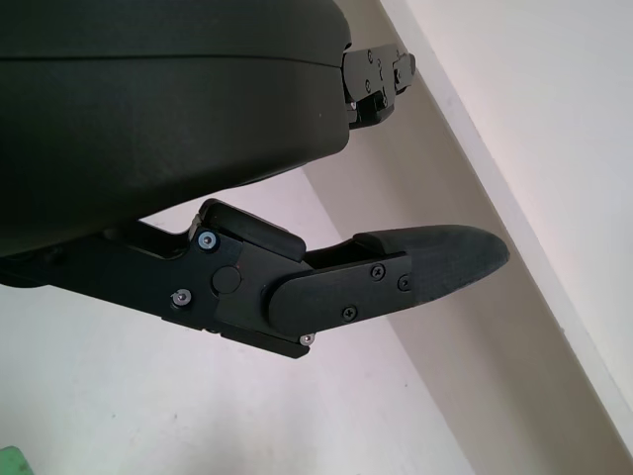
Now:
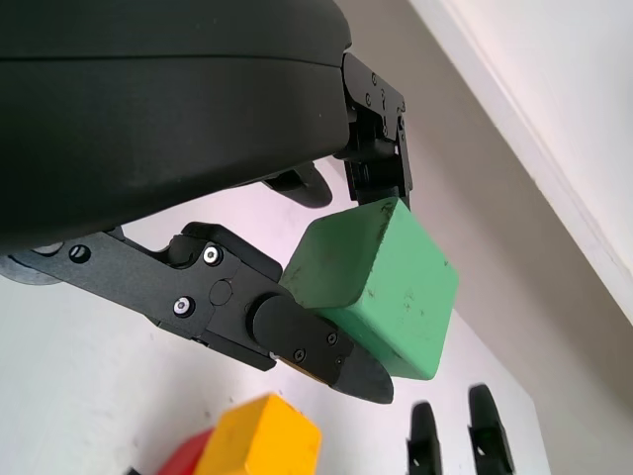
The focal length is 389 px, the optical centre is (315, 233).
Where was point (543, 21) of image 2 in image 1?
[568, 177]
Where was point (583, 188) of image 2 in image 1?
[600, 338]
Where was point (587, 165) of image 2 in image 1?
[604, 315]
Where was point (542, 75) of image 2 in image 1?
[565, 223]
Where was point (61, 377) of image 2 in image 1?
[70, 451]
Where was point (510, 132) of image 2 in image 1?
[538, 269]
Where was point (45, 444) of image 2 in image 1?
out of view
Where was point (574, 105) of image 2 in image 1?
[593, 255]
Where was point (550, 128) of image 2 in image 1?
[570, 273]
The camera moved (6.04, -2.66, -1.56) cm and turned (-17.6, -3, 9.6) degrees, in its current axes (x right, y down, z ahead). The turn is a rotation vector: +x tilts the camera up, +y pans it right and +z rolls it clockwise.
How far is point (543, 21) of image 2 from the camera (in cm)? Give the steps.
Match in image 1: (568, 177)
Lens distortion: small
Corrected for the turn = (568, 177) rotated by (17.6, 3, -9.6) degrees = (605, -12)
Shift in x = 605 - 543 = 62 px
Pixels from centre = 605 - 315 = 290 px
Depth = (focal length × move right - pixels from centre × move ahead) / shift = (389 × 6.04 - 290 × (-1.56)) / 62 = (2349.56 - (-452.4)) / 62 = 2801.96 / 62 = 45.2 cm
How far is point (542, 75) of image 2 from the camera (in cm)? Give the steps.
Match in image 1: (565, 223)
Lens distortion: small
Corrected for the turn = (565, 223) rotated by (17.6, 3, -9.6) degrees = (599, 46)
Shift in x = 599 - 542 = 57 px
Pixels from centre = 599 - 315 = 284 px
Depth = (focal length × move right - pixels from centre × move ahead) / shift = (389 × 6.04 - 284 × (-1.56)) / 57 = (2349.56 - (-443.04)) / 57 = 2792.6 / 57 = 49.0 cm
